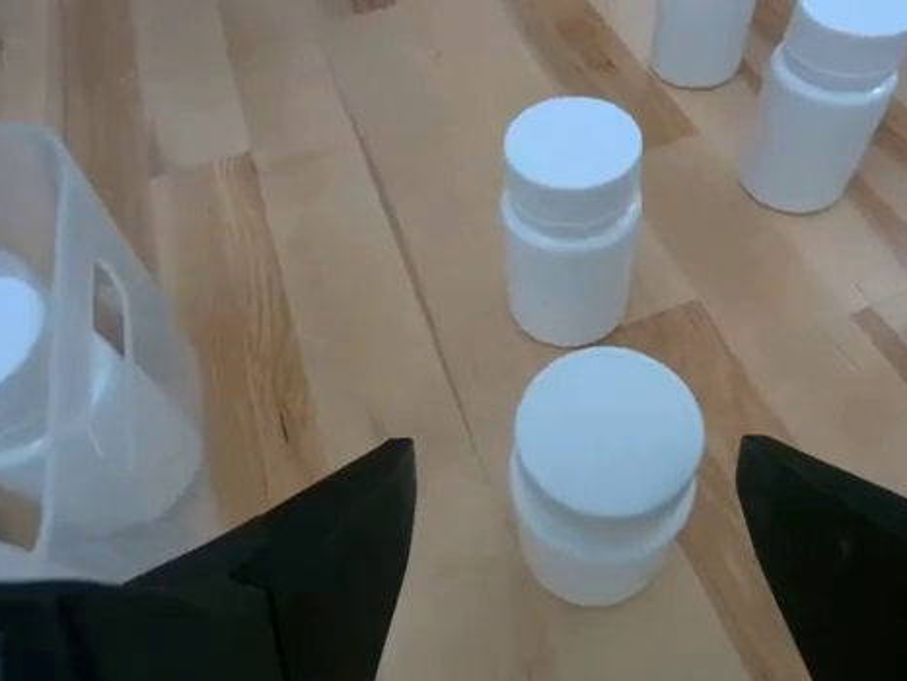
The horizontal offset in the image from the tool tip to the bottle cap at (847,35) is 82 mm to the right.
To be aimed dead at the bottle cap at (847,35), I should move in my camera view up.
Looking down the gripper's axis, the fingertips are behind the bottle cap at (847,35) by 104 mm.
